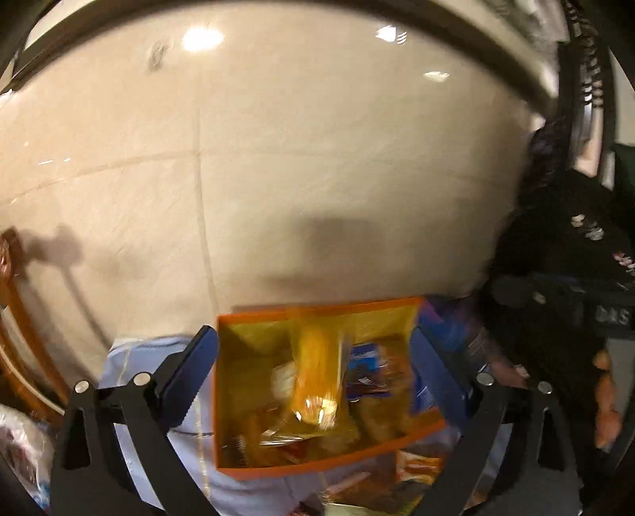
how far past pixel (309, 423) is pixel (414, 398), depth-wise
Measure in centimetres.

Roughly 5.1 centimeters

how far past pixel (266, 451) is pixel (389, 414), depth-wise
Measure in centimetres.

Roughly 4.6 centimeters

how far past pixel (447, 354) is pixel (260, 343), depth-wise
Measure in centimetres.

Roughly 28.3 centimeters

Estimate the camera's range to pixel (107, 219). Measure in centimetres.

Roughly 24.6 centimeters

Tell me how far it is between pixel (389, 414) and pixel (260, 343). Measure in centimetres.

Roughly 22.2 centimeters

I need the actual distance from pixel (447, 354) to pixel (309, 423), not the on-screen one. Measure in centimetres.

Roughly 24.2 centimeters

